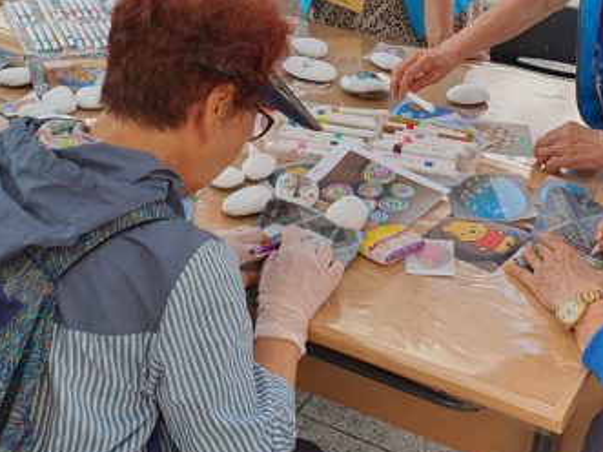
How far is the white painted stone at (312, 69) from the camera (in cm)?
250.1
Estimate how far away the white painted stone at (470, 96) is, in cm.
240.8
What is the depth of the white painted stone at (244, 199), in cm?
189.3
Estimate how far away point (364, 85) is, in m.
2.42
